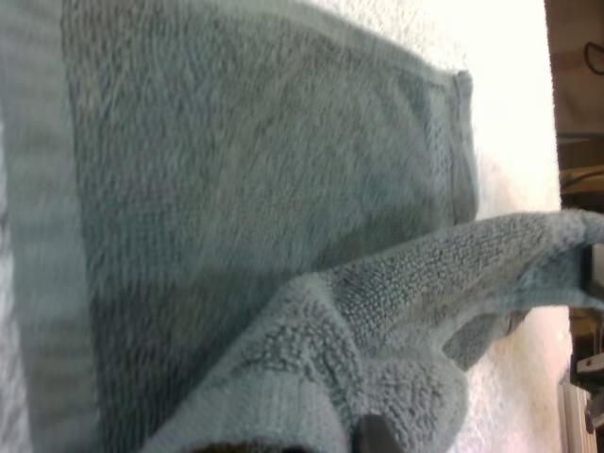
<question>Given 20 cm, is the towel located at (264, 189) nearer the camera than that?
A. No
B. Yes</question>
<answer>B</answer>
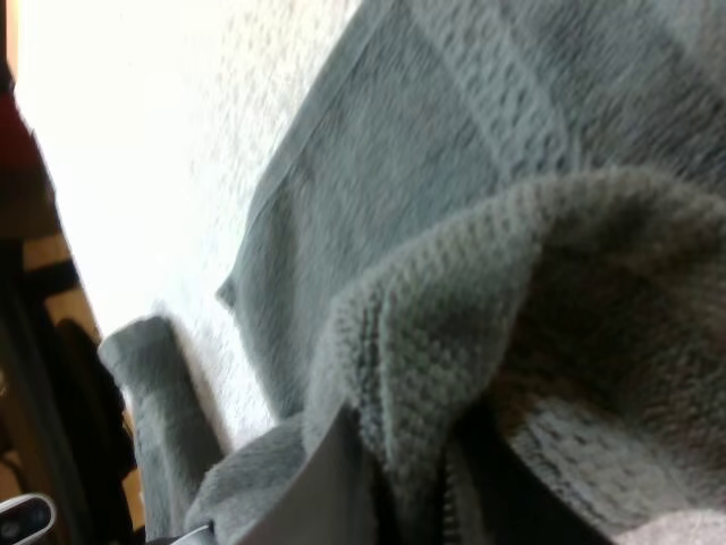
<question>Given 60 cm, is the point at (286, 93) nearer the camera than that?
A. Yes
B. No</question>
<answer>A</answer>
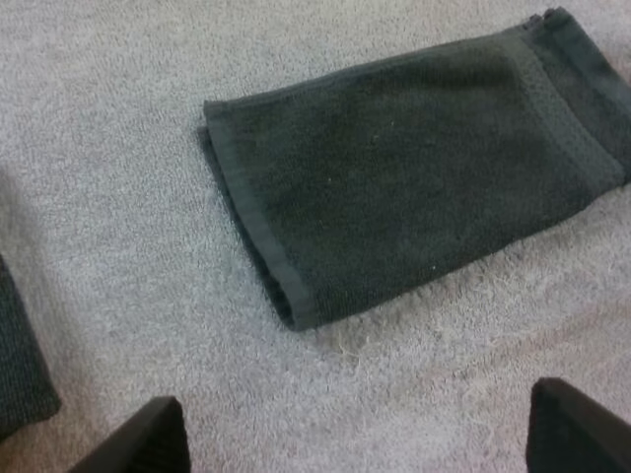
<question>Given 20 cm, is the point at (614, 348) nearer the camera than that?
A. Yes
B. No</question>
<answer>B</answer>
